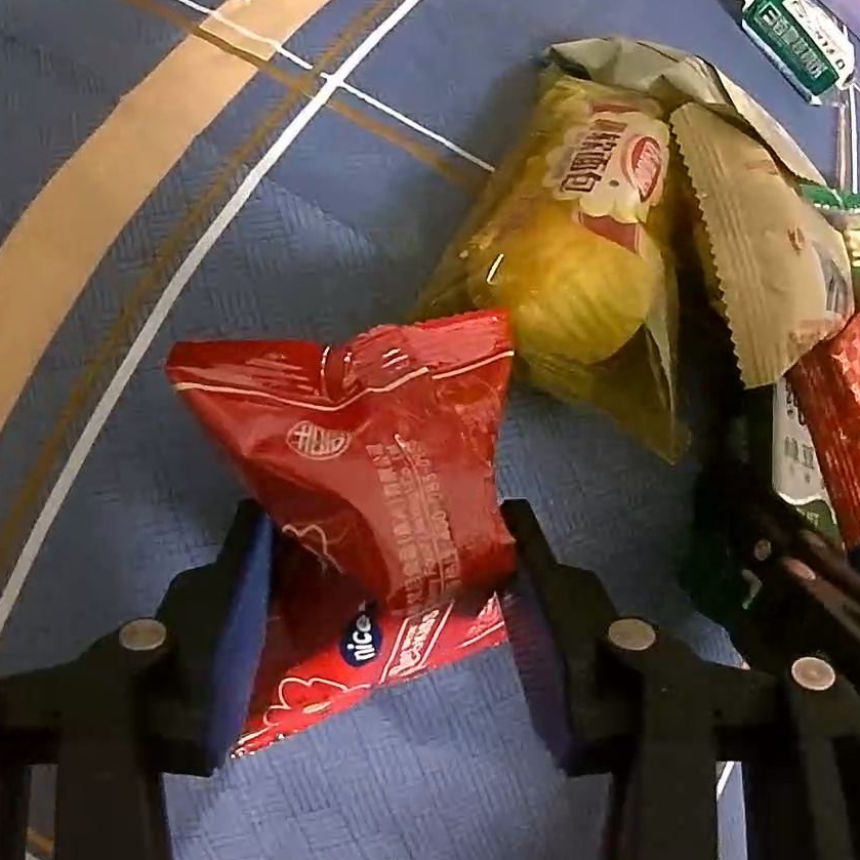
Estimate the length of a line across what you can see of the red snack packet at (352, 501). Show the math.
Actual span ≈ 4.1 cm
Edge pixels: (337, 346), (362, 590)
Span in pixels = √((362 - 337)² + (590 - 346)²) = 245 px
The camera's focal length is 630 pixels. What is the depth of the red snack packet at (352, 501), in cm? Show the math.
Distance from the camera = focal length · actual span / span in pixels = 630 · 4.1 / 245 = 10.5 cm
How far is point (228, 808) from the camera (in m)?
0.113
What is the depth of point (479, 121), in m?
0.178
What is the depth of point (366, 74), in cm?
17.4
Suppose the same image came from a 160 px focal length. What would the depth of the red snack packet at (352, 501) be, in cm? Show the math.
Distance from the camera = focal length · actual span / span in pixels = 160 · 4.1 / 245 = 2.7 cm
